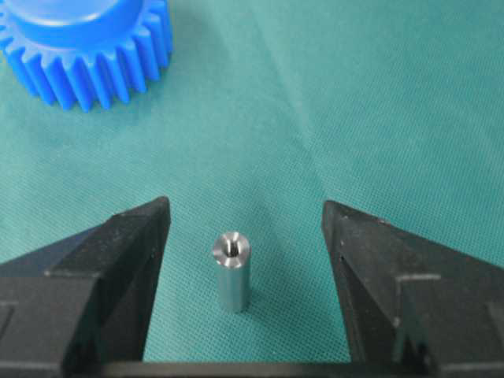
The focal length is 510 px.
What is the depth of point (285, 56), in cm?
26.0
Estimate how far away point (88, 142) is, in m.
0.234
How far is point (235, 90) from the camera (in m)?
0.249
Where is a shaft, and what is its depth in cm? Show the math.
Pixel: (231, 270)
Edge pixels: (216, 272), (250, 272)
Size in the image = 250 - 216 = 34 px
Actual size ≈ 1.1 cm
Distance from the camera = focal length * actual size / size in the image = 510 * 1.1 / 34 = 16.5 cm
